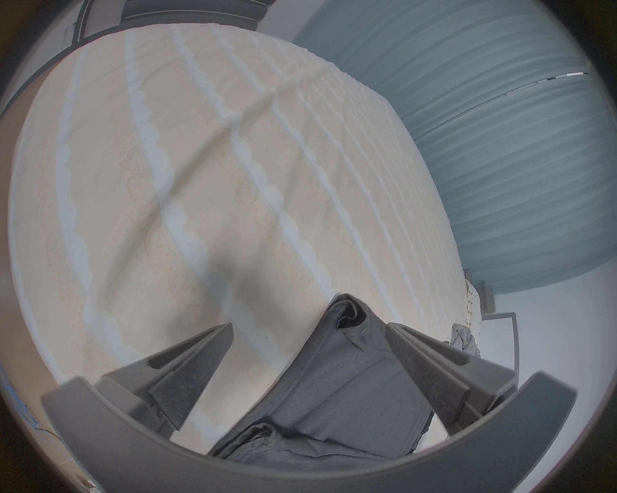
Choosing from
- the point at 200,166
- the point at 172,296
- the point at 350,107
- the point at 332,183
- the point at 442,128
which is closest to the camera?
the point at 172,296

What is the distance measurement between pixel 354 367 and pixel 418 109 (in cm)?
155.8

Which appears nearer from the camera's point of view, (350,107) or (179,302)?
(179,302)

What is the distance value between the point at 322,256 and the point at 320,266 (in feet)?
0.036

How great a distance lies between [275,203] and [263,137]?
7.6 centimetres

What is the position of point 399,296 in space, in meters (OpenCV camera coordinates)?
(0.152, 0.081, 0.248)

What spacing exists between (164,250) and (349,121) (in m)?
0.374

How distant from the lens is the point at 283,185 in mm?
153

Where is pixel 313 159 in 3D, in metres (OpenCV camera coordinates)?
(0.008, -0.106, 0.188)

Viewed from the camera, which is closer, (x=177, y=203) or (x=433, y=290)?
(x=177, y=203)

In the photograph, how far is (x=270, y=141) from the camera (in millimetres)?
155

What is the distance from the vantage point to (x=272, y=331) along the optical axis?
4.69 inches

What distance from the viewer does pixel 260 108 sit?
0.155m

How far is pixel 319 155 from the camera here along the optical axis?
197mm

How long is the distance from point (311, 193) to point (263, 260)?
0.091 metres

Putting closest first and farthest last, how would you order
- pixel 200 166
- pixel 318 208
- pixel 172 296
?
pixel 172 296 → pixel 200 166 → pixel 318 208

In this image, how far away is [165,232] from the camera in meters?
0.088

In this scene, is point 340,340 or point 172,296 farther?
point 340,340

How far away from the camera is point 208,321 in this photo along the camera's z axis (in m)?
0.094

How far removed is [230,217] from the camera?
0.118 metres

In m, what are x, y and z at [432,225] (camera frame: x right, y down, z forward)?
(0.452, -0.079, 0.510)

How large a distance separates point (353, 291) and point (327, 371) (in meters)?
0.090

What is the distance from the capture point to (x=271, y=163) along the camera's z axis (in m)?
0.150
